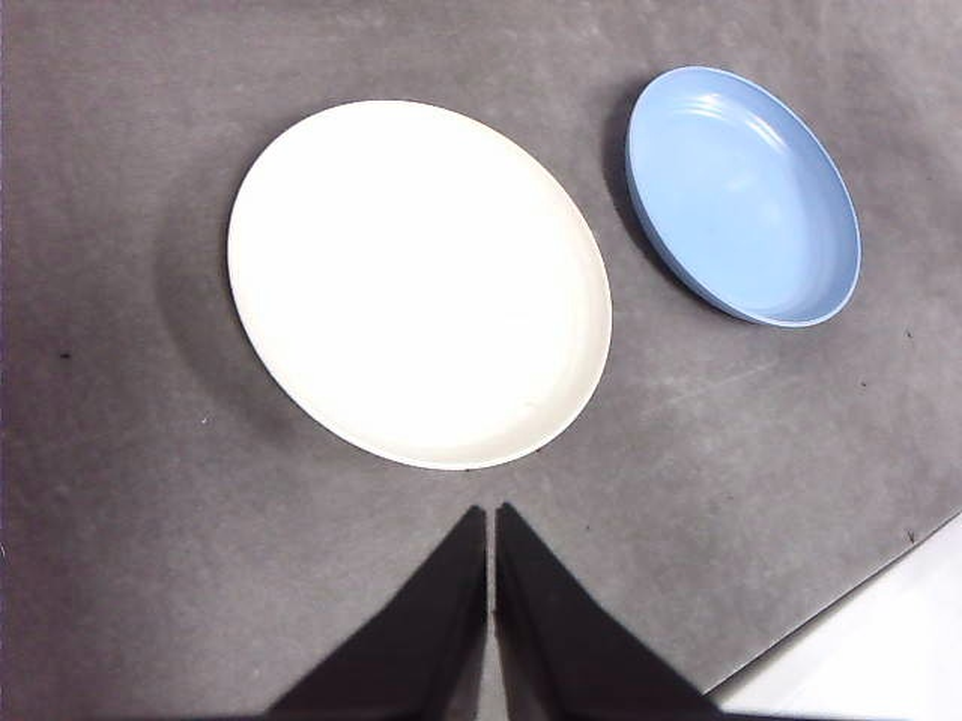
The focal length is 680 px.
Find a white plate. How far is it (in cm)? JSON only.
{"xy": [418, 281], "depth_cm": 36.2}
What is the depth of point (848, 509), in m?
0.443
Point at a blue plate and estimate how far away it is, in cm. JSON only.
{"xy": [743, 203], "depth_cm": 49.9}
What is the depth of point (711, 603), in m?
0.376
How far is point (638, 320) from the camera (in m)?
0.424
